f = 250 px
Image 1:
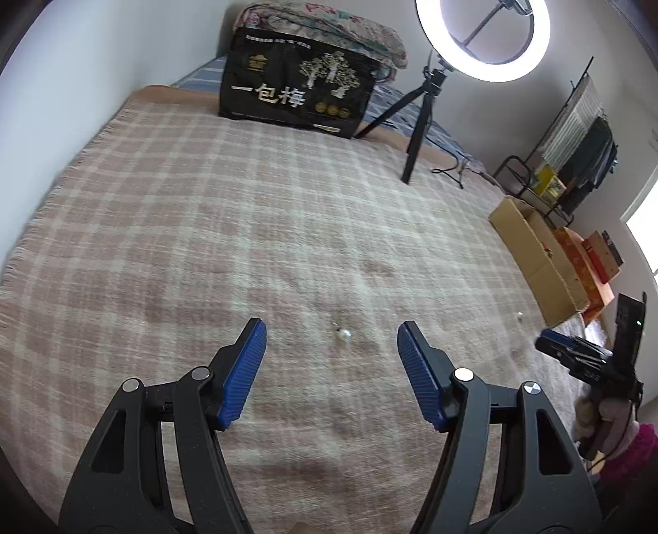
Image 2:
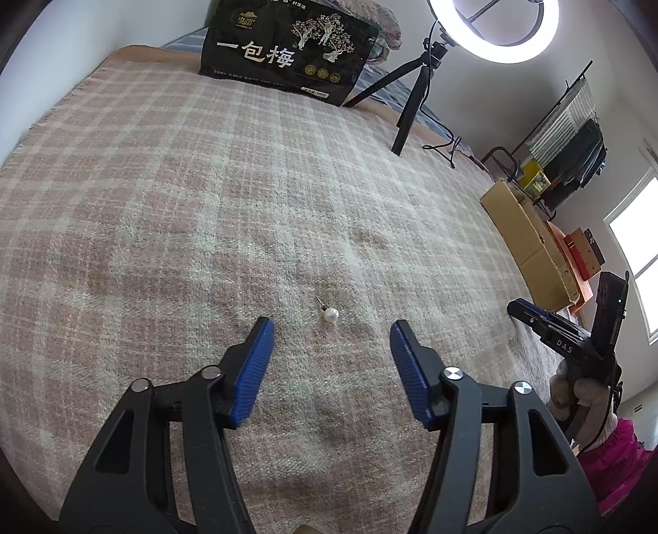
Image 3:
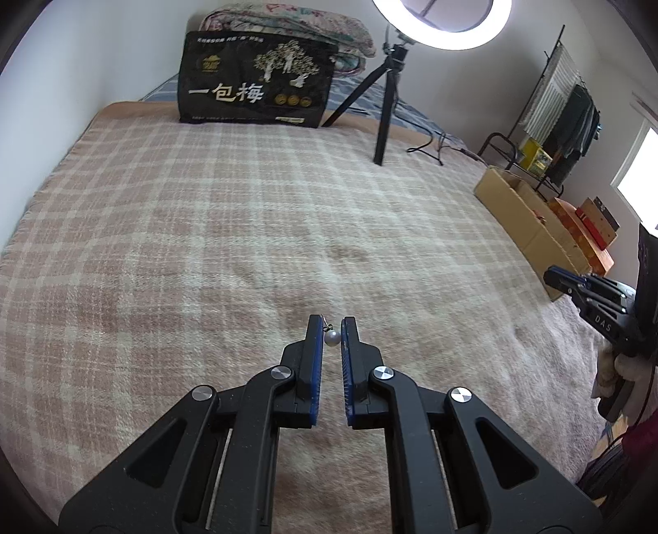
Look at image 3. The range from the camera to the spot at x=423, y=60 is 126 cm.
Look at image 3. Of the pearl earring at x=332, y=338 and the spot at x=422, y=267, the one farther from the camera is the spot at x=422, y=267.
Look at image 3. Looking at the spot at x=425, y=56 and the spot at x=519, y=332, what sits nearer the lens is the spot at x=519, y=332.
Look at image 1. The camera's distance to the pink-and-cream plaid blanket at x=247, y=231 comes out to 21 cm.
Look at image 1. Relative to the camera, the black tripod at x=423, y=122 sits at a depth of 34 cm.
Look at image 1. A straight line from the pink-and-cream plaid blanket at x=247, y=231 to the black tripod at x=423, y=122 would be 33 cm long.
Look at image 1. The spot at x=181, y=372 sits 12 cm from the camera.
